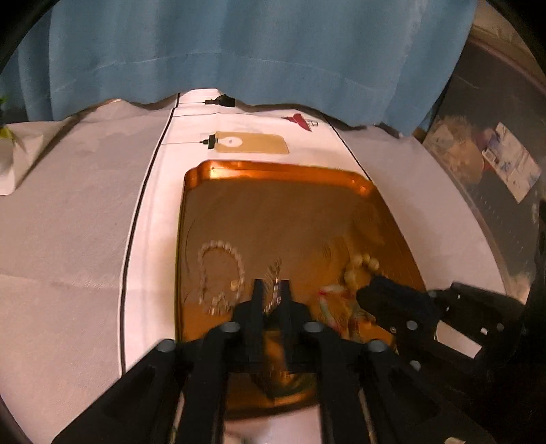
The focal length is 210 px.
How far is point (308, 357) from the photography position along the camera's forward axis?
0.223ft

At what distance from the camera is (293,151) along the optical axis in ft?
1.00

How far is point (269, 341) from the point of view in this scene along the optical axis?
15.0cm

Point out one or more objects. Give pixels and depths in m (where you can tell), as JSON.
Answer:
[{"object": "thin silver chain", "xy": [274, 273]}, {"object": "copper-coloured tray", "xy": [279, 170], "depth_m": 0.256}, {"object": "white cloth", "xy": [68, 219]}, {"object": "small pearl bracelet", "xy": [221, 266]}]

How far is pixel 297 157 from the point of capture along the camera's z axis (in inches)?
11.66

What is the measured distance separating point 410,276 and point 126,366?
300mm

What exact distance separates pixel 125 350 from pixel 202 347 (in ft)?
0.40

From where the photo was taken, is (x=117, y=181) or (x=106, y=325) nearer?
(x=106, y=325)

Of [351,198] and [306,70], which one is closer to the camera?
[351,198]

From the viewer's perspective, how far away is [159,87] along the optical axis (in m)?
0.28

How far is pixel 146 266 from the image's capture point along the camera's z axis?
0.541 ft

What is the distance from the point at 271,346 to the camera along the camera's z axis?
0.486ft

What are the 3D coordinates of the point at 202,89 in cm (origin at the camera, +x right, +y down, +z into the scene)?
(-14.7, -30.1, 35.4)

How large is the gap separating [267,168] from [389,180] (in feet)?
0.73

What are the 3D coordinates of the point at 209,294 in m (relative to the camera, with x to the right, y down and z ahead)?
(-0.051, 0.052, 0.164)

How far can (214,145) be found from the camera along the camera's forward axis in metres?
0.28

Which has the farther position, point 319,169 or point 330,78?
point 330,78
